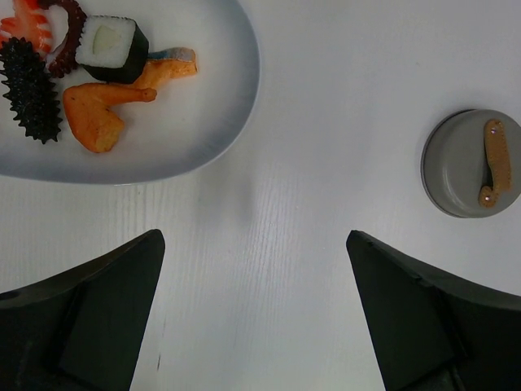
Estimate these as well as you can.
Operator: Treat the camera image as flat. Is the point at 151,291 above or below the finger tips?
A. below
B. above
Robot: A.
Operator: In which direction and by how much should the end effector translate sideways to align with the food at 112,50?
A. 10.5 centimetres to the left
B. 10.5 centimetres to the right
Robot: A.
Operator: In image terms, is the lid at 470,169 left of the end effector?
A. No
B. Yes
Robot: A.
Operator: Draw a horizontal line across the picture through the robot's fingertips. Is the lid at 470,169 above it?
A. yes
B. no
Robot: A.
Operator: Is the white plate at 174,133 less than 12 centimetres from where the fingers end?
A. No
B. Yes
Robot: A.
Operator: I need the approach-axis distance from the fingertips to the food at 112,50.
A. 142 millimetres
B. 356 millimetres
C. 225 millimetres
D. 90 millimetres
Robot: A.
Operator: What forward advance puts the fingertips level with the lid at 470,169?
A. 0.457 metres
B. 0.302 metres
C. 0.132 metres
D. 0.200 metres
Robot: C.
